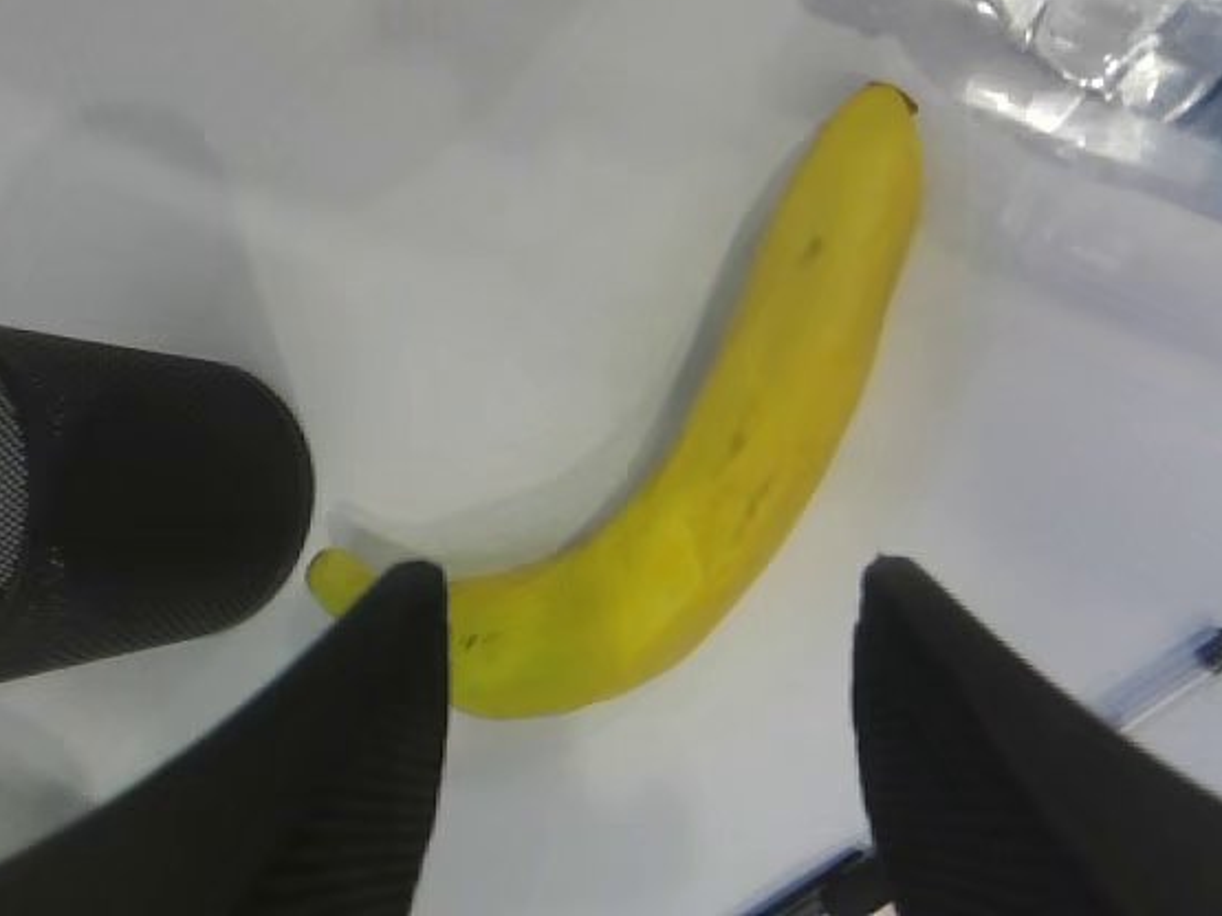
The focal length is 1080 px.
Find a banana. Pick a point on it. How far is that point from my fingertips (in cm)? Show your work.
Where the fingertips would meet: pixel (649, 636), depth ≈ 12.0 cm
Banana: pixel (771, 432), depth ≈ 24.1 cm
Ahead = object depth − fingertip depth = 24.1 − 12.0 = 12.1 cm
Right of the fingertips ≈ 2.9 cm
Down from the fingertips ≈ -1.4 cm
Total distance = √(ahead² + right² + down²) = √(12.1² + 2.9² + (-1.4)²) = 12.5 cm
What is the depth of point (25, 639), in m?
0.215
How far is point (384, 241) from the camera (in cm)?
31.0
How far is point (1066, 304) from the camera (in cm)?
26.7
